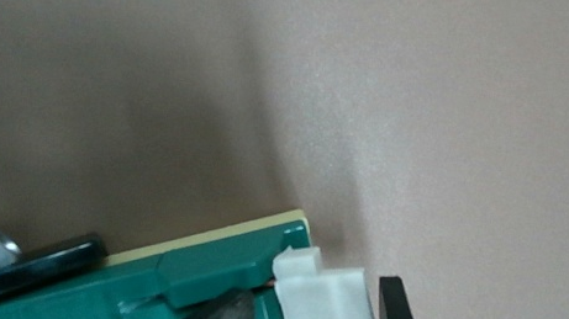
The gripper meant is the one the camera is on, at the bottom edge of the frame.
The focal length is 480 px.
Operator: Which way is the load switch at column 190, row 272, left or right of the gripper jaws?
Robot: left
